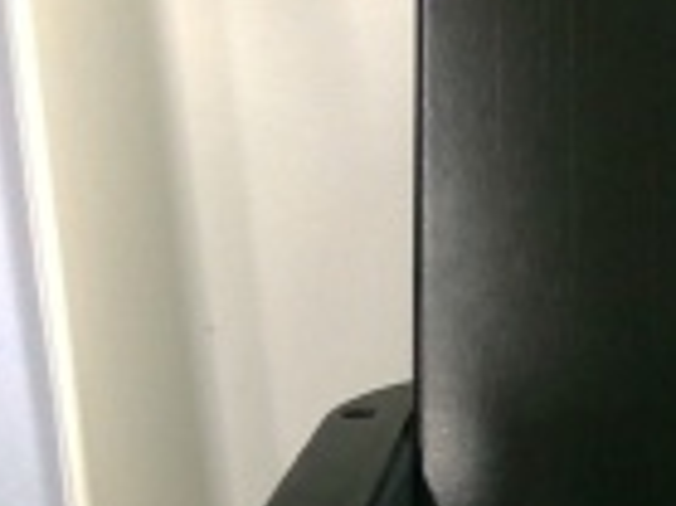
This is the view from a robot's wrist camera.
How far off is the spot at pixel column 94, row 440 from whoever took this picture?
Depth: 21.7 cm.
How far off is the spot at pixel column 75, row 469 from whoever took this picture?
Depth: 21.6 cm.
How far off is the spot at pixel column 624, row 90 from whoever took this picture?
Depth: 7.8 cm.
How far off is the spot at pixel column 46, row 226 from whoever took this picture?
Depth: 22.2 cm.
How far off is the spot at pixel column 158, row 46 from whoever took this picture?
Depth: 22.4 cm.
